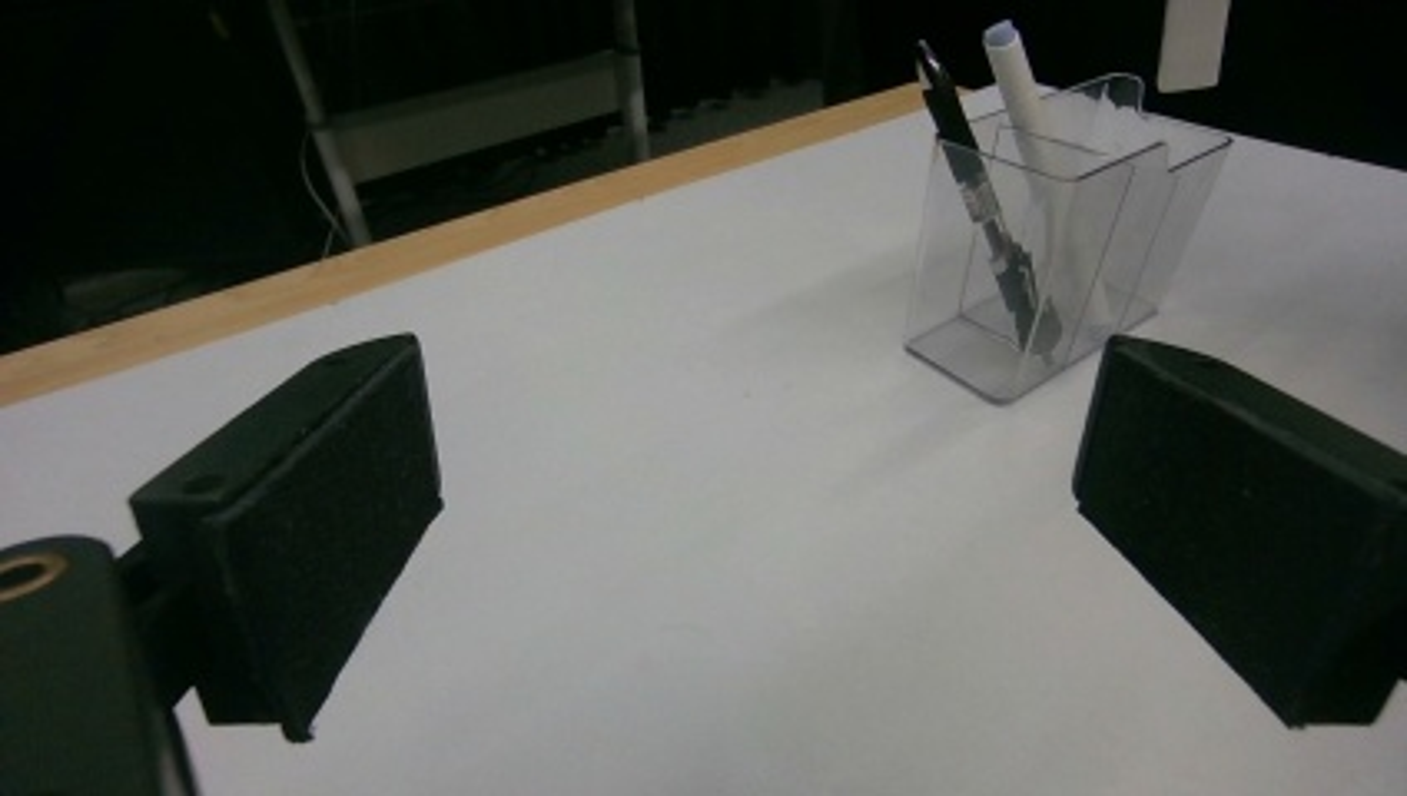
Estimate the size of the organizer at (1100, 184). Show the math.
True size ≈ 16.3 cm
Edge pixels: (974, 388), (1116, 74)
Apparent size = √((1116 - 974)² + (388 - 74)²) = 345 px
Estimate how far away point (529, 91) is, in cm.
175.4
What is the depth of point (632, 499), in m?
0.28
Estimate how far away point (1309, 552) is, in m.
0.06
